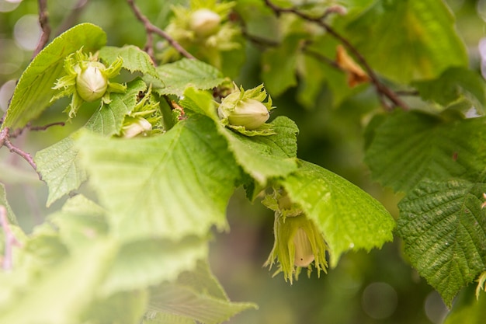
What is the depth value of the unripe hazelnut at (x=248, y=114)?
13 inches
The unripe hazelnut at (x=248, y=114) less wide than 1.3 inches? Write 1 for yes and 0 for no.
1
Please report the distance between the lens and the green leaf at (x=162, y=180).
11 inches
